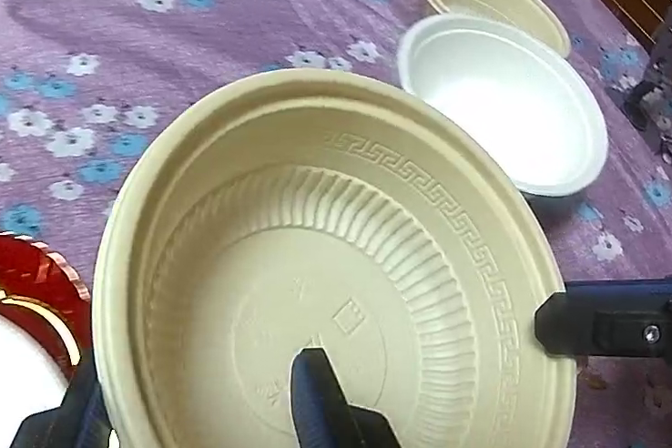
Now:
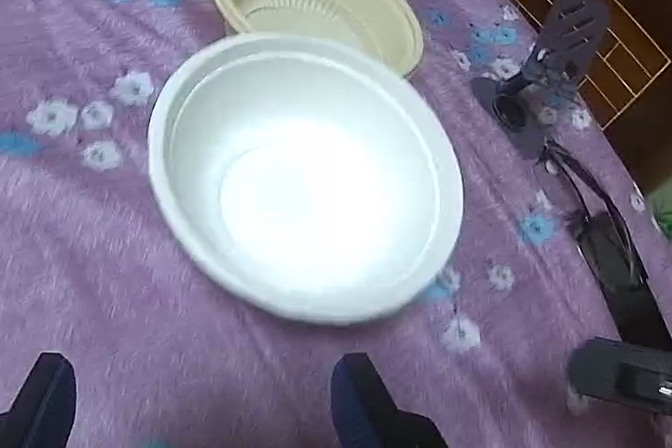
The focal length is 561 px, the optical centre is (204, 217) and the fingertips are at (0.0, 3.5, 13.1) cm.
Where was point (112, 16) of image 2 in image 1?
[344, 0]
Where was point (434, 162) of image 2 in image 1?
[587, 117]
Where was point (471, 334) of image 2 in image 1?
[615, 246]
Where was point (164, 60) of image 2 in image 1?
[386, 35]
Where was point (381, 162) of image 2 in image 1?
[548, 118]
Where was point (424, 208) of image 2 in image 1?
[581, 145]
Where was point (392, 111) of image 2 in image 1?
[555, 81]
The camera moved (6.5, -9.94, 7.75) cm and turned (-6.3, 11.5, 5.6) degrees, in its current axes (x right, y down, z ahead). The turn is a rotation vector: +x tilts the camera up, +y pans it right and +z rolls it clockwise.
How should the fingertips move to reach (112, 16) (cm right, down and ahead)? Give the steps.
In image 1: (344, 0)
Lens distortion: too large to triangulate
Depth ≈ 31.9 cm
Right of the camera ≈ -5.6 cm
Down from the camera ≈ -12.1 cm
From the fingertips = (right, down, depth) - fingertips = (-5.6, -12.1, 31.9) - (0.0, 3.5, 13.1) = (-5.6, -15.6, 18.8) cm
Would closing now pinch that exact spot? no
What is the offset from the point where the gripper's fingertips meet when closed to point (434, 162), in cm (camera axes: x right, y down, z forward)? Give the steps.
In image 1: (587, 117)
Lens distortion: too large to triangulate
Depth ≈ 26.6 cm
Right of the camera ≈ 11.6 cm
Down from the camera ≈ -2.8 cm
From the fingertips = (right, down, depth) - fingertips = (11.6, -2.8, 26.6) - (0.0, 3.5, 13.1) = (11.6, -6.3, 13.5) cm
Would closing now pinch that exact spot? no
